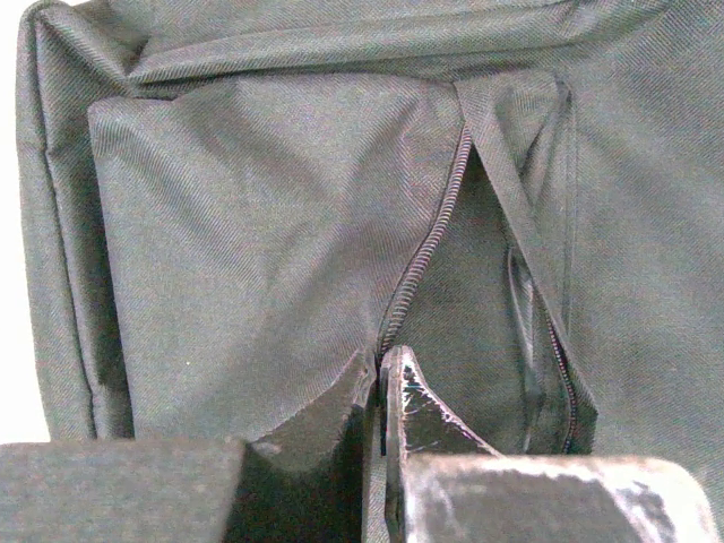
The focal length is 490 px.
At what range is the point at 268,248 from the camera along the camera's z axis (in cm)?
20.6

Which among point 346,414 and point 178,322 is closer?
point 346,414

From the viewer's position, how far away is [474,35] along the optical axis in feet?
0.573

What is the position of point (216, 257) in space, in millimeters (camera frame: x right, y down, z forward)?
(-60, -6, 211)

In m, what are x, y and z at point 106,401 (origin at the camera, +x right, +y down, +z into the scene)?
(-0.115, 0.059, 0.232)

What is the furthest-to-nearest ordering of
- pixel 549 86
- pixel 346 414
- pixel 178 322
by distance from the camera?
1. pixel 178 322
2. pixel 549 86
3. pixel 346 414

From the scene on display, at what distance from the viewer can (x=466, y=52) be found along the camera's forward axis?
18.3cm

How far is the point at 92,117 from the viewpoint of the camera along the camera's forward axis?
0.693 feet

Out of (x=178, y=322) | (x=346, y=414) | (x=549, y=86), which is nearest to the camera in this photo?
(x=346, y=414)

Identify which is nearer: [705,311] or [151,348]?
[705,311]

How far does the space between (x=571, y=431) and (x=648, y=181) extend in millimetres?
114

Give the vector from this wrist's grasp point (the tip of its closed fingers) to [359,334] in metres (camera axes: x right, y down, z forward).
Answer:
(-0.009, 0.000, 0.056)

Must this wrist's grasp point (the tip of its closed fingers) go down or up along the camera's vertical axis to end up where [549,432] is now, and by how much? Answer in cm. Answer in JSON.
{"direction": "down", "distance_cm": 4.7}

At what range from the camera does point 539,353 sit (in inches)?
8.28

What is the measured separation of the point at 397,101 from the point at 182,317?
0.128 meters

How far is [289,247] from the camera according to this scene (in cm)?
20.6

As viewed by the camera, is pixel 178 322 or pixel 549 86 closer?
pixel 549 86

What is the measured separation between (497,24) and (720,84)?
83 mm

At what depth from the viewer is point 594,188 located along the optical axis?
196 millimetres

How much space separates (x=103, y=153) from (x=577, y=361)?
221 mm

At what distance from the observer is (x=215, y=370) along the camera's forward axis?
0.707ft

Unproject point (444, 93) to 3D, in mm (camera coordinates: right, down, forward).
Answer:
(33, -71, 191)

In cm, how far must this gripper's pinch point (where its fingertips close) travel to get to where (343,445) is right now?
7.0

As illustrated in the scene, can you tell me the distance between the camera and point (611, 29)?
17.0cm

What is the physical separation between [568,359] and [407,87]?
133 millimetres

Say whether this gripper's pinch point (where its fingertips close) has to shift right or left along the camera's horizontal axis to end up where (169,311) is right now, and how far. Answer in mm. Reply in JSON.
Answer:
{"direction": "left", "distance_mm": 90}
